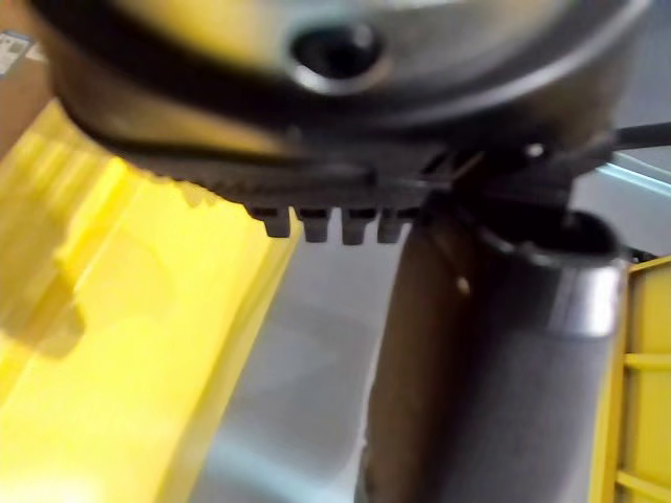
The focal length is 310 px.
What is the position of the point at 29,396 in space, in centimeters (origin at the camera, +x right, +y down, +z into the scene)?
(-13.6, 5.5, 12.8)

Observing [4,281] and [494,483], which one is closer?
[494,483]

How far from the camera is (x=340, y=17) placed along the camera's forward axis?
0.040 m

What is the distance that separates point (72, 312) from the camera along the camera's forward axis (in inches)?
5.46

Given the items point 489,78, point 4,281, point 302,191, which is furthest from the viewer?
point 4,281

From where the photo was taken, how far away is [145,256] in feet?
0.588

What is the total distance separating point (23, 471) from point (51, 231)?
11.1cm

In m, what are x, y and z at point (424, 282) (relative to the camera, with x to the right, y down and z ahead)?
(0.014, 0.003, 0.061)

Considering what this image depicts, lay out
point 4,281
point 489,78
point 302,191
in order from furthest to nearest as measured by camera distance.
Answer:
point 4,281 > point 302,191 > point 489,78

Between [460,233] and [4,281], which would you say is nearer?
[460,233]

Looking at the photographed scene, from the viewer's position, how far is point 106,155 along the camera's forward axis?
133 mm

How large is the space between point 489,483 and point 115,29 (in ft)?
0.292

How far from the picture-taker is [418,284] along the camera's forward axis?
0.062 m

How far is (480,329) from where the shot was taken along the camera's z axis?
0.051 m

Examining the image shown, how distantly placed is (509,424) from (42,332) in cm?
16.9

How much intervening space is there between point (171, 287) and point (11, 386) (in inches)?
4.34

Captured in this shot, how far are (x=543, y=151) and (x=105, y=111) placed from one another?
69 millimetres

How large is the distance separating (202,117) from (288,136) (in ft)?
0.039

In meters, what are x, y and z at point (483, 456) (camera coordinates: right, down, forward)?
(0.023, 0.033, 0.055)

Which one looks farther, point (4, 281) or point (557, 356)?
point (4, 281)

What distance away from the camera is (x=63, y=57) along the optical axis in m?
0.040

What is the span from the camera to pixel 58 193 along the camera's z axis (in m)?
0.124

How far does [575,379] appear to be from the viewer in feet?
0.159
